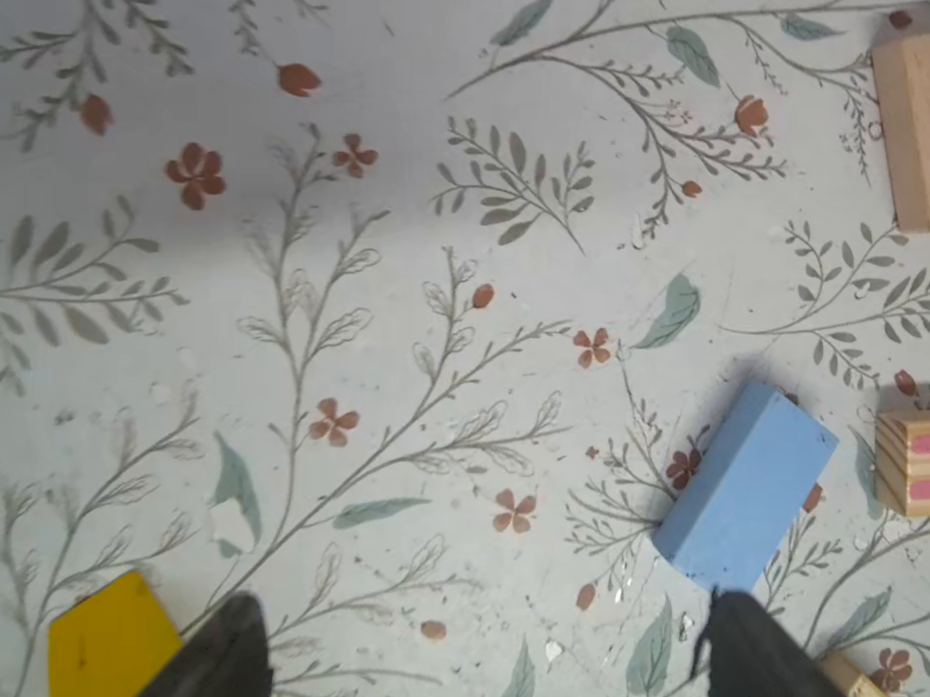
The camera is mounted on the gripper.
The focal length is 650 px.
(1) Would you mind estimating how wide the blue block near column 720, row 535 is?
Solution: 3.3 cm
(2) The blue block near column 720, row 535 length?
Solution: 6.0 cm
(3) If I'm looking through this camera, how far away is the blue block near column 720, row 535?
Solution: 20.2 cm
